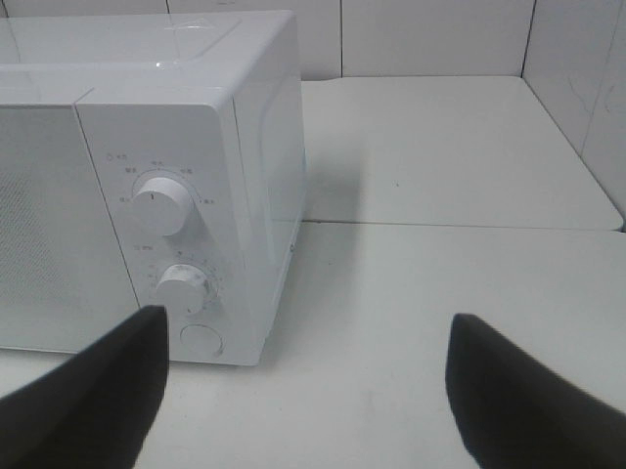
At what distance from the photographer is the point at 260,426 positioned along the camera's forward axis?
0.387 meters

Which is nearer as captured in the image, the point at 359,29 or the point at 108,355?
the point at 108,355

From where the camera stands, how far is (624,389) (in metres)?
0.390

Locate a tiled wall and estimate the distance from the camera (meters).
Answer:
(587, 88), 0.705 meters

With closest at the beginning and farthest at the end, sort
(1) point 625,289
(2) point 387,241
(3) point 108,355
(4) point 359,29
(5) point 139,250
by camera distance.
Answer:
1. (3) point 108,355
2. (5) point 139,250
3. (1) point 625,289
4. (2) point 387,241
5. (4) point 359,29

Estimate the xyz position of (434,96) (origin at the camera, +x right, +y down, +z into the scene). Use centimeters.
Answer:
(23.3, -23.1, 94.2)

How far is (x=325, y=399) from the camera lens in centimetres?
40.3

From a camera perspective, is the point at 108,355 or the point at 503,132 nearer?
the point at 108,355

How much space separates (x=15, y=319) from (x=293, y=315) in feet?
0.804

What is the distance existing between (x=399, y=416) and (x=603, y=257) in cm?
30.0

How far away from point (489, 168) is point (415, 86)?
35.9cm

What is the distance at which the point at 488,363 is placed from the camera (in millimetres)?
100

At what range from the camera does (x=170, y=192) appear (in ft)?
1.045

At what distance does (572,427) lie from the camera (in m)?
0.074

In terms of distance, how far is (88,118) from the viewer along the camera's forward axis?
0.308m

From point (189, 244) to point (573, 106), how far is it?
0.653 metres

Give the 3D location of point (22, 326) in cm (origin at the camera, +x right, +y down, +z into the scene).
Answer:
(-25.3, 9.6, 42.9)

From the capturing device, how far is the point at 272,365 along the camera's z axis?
0.436m
